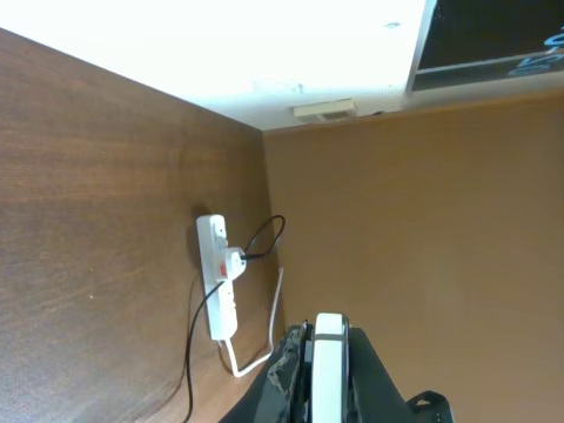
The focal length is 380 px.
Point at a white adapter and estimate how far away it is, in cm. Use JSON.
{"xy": [222, 263], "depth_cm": 59.8}
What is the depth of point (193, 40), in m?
0.389
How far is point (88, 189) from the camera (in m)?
0.399
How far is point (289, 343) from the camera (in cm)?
8.1
